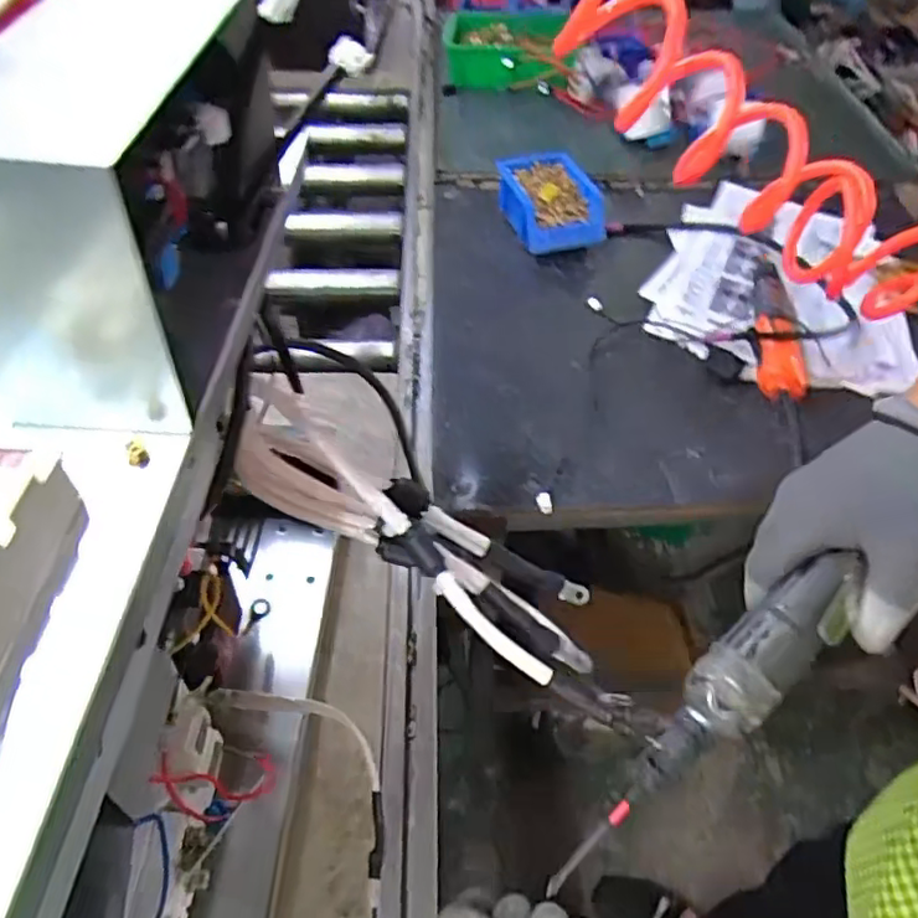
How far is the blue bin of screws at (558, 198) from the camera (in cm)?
99.2
